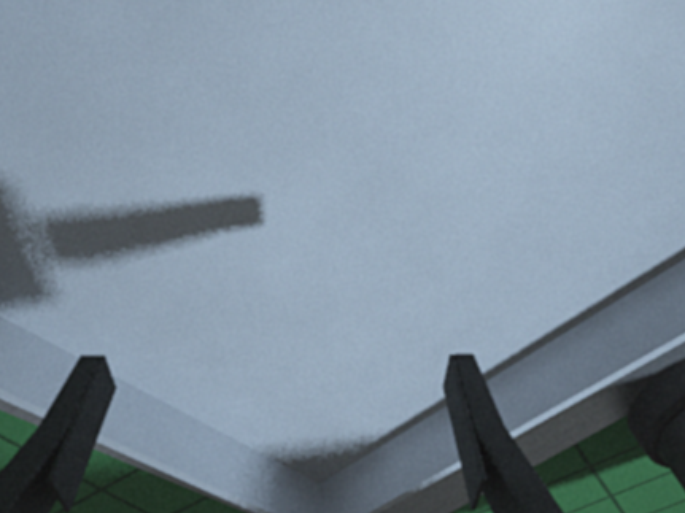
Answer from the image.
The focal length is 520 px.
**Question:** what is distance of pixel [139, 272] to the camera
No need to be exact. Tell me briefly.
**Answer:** It's 21 cm away.

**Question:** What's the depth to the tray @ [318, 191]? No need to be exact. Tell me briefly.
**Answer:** Somewhere near 20 cm.

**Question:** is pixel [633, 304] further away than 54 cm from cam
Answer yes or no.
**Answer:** no

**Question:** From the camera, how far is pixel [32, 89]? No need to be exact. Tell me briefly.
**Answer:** Its depth is about 17 cm.

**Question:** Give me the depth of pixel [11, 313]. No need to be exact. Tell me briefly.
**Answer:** Pixel [11, 313] sits about 22 cm away.

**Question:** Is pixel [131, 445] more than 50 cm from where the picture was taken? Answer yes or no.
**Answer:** no

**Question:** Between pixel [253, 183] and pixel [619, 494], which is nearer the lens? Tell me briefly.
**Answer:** Should be pixel [253, 183].

